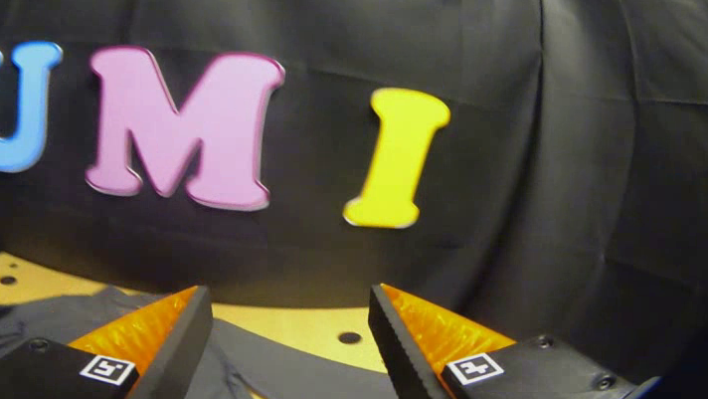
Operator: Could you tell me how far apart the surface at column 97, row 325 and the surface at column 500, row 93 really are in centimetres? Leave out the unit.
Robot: 110.9
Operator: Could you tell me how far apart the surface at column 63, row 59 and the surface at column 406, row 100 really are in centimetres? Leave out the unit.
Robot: 73.2
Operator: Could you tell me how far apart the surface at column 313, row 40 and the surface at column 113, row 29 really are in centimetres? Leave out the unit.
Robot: 42.9
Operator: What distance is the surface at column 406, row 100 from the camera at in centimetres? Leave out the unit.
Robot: 62.8
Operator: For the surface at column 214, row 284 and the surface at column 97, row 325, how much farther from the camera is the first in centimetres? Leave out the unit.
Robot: 21.7
